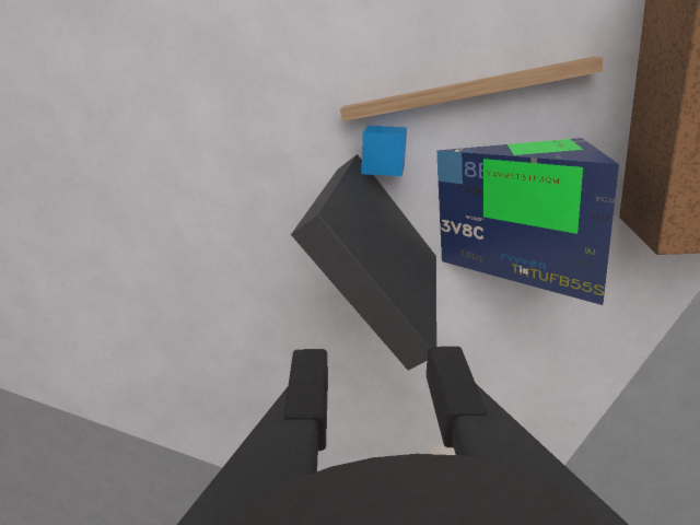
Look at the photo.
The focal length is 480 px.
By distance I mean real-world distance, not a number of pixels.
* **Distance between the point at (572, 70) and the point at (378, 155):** 14 cm
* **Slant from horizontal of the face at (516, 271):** 37°
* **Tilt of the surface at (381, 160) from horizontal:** 0°
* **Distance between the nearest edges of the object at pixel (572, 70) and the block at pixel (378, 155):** 1 cm
